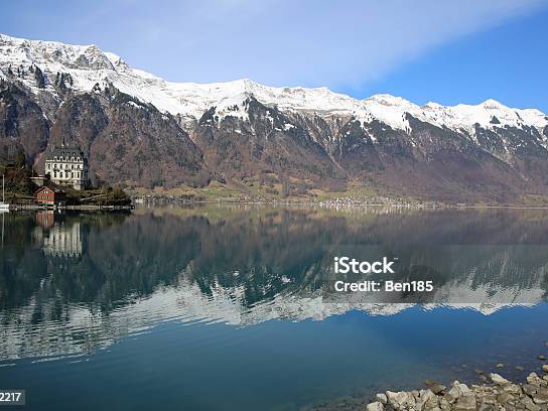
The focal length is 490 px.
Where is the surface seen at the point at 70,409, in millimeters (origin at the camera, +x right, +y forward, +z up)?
(-9202, 21849, -9210)

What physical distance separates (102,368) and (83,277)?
2903 centimetres

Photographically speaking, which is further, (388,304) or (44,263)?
(44,263)

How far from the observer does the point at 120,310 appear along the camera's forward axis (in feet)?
131

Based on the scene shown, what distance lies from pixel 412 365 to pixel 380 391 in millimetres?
5263

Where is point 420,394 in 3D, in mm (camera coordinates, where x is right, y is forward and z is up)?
(7116, 23774, -9183)

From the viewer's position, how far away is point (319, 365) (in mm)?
29321

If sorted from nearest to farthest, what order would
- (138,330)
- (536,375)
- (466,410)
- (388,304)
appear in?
(466,410) → (536,375) → (138,330) → (388,304)

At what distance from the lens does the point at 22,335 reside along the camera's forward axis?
31.3m

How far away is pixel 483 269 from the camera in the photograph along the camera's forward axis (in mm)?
71258

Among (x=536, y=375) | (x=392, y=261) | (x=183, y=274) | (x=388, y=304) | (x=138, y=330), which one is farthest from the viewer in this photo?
(x=392, y=261)

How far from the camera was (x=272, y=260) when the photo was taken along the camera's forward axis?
74.3 meters

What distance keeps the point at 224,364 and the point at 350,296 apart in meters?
23.6

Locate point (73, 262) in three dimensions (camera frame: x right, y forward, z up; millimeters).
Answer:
(-25785, 62160, -7327)

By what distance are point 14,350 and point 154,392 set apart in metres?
10.3

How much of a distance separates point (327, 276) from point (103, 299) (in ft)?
94.0

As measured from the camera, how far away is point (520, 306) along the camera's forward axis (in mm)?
49235

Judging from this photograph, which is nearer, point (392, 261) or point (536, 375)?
point (536, 375)

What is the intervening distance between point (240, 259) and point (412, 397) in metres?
52.3

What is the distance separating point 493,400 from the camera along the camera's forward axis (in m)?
23.8

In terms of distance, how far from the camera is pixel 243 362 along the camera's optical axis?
29.4m

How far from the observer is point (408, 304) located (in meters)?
47.0

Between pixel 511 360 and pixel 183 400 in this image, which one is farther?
pixel 511 360
